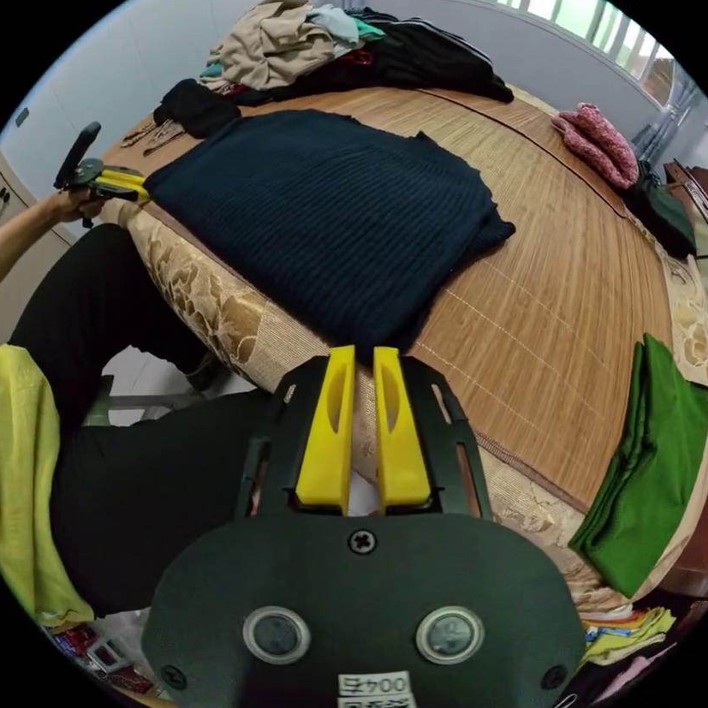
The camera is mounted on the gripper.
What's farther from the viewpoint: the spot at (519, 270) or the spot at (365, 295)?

spot at (519, 270)

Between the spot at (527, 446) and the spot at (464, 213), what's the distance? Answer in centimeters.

25

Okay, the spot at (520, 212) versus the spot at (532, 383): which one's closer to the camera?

spot at (532, 383)

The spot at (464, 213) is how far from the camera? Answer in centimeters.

22

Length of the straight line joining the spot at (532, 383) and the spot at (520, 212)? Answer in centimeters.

26

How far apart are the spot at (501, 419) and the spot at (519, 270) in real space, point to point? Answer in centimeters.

18

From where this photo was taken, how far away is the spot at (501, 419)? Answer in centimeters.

18

